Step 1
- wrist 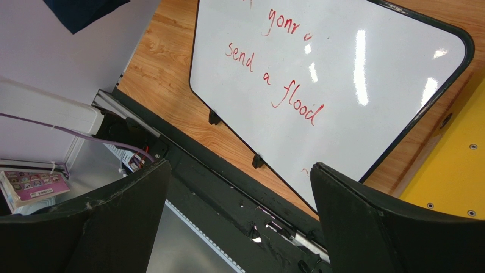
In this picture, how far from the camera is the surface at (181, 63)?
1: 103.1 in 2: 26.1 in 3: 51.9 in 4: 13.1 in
2
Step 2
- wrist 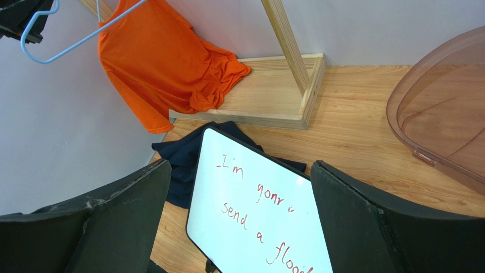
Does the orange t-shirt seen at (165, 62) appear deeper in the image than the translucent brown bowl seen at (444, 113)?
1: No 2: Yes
2
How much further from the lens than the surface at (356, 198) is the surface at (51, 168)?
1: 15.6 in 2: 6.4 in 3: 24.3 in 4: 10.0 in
3
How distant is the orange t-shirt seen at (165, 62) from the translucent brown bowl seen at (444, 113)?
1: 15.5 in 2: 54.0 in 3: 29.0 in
3
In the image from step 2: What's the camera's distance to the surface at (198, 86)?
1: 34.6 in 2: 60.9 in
1
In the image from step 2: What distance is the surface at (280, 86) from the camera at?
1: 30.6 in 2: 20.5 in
1
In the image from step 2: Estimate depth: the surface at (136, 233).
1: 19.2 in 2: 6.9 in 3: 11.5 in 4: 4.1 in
4
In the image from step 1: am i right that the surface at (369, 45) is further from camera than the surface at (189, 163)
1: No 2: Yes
1
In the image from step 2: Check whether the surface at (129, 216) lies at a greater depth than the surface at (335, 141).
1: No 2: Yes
1
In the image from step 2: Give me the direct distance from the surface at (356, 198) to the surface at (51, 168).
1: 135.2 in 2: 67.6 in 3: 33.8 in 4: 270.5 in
3
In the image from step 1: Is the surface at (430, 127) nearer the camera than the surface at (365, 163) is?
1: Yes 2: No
2
